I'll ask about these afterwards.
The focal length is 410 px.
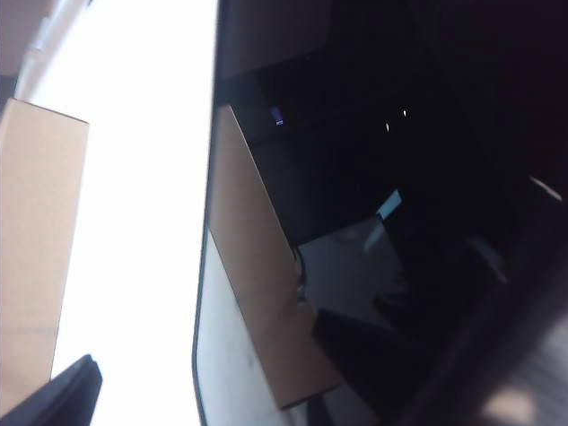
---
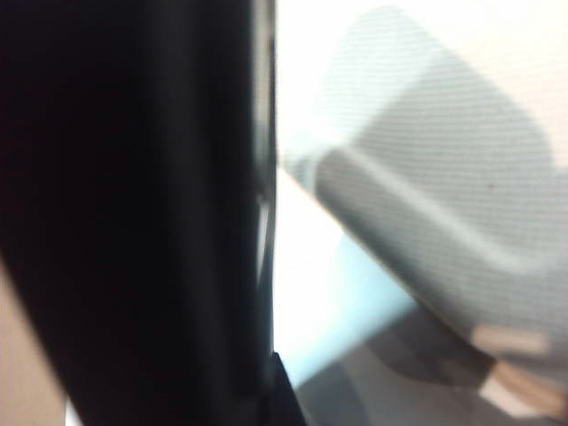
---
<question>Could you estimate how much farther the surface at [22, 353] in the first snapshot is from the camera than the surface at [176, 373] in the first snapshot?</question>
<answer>126 mm.</answer>
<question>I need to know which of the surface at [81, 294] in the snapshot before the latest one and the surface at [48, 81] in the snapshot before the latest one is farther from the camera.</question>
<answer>The surface at [48, 81] in the snapshot before the latest one.</answer>
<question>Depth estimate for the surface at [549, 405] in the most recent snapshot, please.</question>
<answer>104 mm.</answer>
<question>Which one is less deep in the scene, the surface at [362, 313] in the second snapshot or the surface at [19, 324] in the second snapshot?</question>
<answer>The surface at [362, 313] in the second snapshot.</answer>
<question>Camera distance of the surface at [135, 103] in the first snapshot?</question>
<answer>316 mm.</answer>
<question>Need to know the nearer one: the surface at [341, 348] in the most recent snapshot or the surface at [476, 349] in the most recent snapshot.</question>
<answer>The surface at [476, 349] in the most recent snapshot.</answer>
